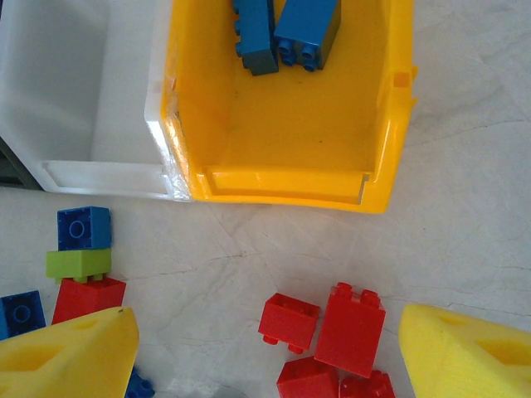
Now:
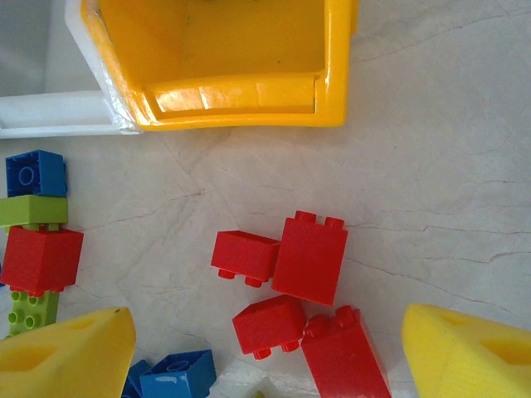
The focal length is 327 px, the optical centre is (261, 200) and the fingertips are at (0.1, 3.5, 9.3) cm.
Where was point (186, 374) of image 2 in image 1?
out of view
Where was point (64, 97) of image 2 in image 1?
[125, 167]
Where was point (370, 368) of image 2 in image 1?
out of view
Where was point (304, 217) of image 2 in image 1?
[345, 293]
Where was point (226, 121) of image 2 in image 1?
[275, 199]
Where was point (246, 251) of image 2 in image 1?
[290, 322]
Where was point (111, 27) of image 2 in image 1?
[185, 126]
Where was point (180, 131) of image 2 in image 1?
[230, 203]
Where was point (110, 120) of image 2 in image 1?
[167, 191]
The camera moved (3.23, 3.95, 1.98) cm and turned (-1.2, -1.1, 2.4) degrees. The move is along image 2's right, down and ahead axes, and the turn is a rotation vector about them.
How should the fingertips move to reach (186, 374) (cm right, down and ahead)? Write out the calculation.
In image 1: out of view, so can't triangulate
Estimated depth: about 17.6 cm
Right of the camera = (x - centre x) * depth / focal length = (186 - 261) * 17.6 / 327 = -4.0 cm
Down from the camera = (y - centre y) * depth / focal length = (374 - 200) * 17.6 / 327 = 9.4 cm
From the fingertips = (right, down, depth) - fingertips = (-4.0, 9.4, 17.6) - (0.1, 3.5, 9.3) = (-4.1, 5.9, 8.3) cm
Would the fingertips close on that exact spot? no
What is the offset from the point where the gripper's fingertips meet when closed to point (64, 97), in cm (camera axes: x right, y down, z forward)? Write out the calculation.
In image 1: (125, 167)
Lens distortion: small
With the camera's turn undone = (125, 167) rotated by (1.2, 1.1, -2.4) degrees = (131, 166)
Disparity in y = 166 - 97 = 69 px
Pixels from centre = 166 - 200 = -34 px
Depth = (focal length * move down - pixels from centre * move ahead) / disparity = (327 * 3.95 - (-34) * 1.98) / 69 = (1291.65 - (-67.32)) / 69 = 1358.97 / 69 = 19.7 cm
Right of the camera: about -12.0 cm
Down from the camera: about -6.3 cm
From the fingertips = (right, down, depth) - fingertips = (-12.0, -6.3, 19.7) - (0.1, 3.5, 9.3) = (-12.1, -9.8, 10.4) cm
Would the fingertips close on that exact spot? no
